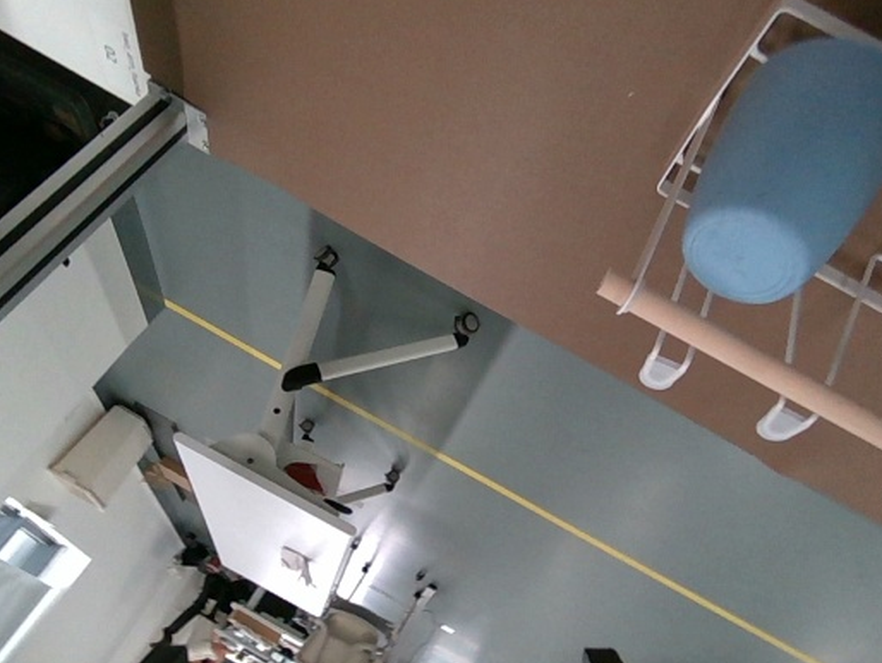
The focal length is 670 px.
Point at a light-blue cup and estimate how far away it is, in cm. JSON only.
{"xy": [821, 124], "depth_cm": 27.6}
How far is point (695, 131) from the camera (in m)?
0.40
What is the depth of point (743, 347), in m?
0.30
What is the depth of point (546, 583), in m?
3.24
